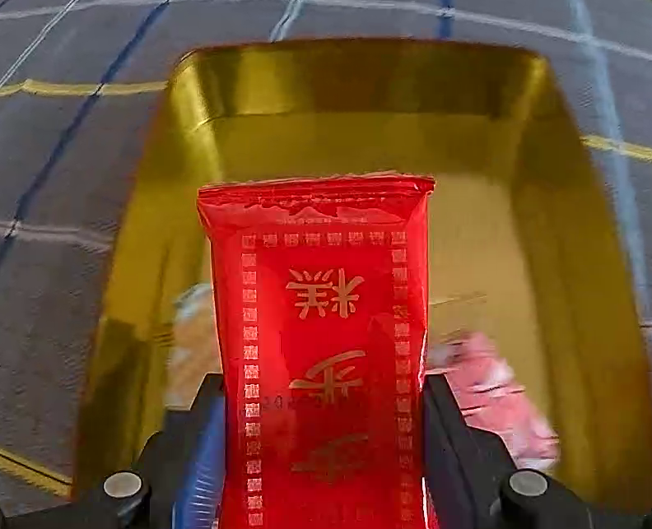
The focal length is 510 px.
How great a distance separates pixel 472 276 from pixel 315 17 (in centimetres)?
20.8

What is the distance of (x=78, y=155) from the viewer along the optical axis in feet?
0.838

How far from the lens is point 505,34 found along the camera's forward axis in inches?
11.63

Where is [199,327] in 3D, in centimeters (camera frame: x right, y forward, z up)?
(-4.2, 16.6, -2.1)

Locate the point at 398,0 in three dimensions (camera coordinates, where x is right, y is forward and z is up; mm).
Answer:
(51, 318, 184)

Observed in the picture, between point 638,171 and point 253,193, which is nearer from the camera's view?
point 253,193

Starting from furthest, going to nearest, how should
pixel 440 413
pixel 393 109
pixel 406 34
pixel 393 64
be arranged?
1. pixel 406 34
2. pixel 393 109
3. pixel 393 64
4. pixel 440 413

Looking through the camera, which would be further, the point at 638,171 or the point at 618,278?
the point at 638,171

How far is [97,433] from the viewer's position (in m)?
0.140

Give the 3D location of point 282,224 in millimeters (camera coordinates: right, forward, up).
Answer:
(-10, 116, 9)

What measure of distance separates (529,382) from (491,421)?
0.195 feet

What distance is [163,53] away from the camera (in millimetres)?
298

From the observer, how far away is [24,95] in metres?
0.291

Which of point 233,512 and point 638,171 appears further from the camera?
point 638,171

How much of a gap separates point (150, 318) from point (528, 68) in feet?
0.658

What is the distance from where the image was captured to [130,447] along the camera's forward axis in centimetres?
16.3

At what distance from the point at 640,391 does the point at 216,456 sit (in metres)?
0.128

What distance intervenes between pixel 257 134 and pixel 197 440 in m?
0.189

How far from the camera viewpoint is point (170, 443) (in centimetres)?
8.8

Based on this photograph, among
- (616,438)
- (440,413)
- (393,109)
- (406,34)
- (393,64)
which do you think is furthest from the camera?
(406,34)

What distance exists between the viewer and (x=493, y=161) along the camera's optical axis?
23.8cm

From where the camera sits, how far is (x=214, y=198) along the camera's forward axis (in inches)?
4.64
